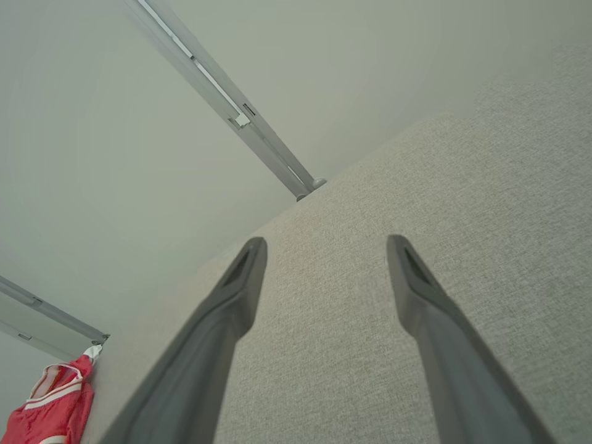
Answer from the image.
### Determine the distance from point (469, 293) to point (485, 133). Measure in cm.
about 18.7 cm

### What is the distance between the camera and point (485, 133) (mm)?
about 297 mm

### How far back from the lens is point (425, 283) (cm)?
about 8.3 cm

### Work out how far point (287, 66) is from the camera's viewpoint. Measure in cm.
about 67.5 cm

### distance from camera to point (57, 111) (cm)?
about 73.1 cm

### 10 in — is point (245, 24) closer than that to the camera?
nope

